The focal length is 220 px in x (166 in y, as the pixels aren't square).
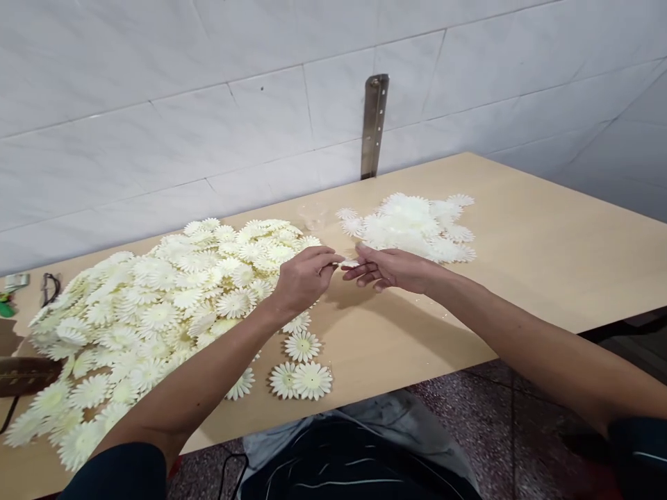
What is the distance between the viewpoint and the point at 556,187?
633 millimetres

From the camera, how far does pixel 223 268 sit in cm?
39.2

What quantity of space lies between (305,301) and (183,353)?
0.878 ft

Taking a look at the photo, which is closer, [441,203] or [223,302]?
[223,302]

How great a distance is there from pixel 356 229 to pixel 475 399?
40.66 inches

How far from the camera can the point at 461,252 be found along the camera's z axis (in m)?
0.48

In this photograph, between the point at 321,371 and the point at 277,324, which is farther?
the point at 321,371

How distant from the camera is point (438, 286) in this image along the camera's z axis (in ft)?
1.03

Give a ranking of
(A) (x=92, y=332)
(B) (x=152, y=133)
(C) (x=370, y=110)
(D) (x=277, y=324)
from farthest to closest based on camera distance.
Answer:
(C) (x=370, y=110) > (B) (x=152, y=133) > (A) (x=92, y=332) > (D) (x=277, y=324)

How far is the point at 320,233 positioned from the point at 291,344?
0.33 meters

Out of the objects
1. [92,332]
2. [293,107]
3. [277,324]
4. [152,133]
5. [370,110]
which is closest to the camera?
[277,324]

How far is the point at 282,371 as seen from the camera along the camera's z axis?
1.055 ft

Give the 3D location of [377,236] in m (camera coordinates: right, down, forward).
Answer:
(0.089, -0.037, 0.487)

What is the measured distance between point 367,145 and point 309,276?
1.831ft

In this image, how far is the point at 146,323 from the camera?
0.31 meters

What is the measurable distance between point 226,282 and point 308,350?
0.21 meters

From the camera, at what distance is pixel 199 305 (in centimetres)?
32.6

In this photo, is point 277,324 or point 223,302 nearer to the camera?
point 277,324

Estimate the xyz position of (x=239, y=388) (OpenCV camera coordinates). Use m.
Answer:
(-0.143, 0.281, 0.306)

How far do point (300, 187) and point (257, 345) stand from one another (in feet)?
1.89

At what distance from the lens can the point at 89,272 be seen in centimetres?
46.0

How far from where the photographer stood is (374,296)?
411 mm

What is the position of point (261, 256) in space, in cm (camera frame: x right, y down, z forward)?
(-15.4, 1.9, 44.0)
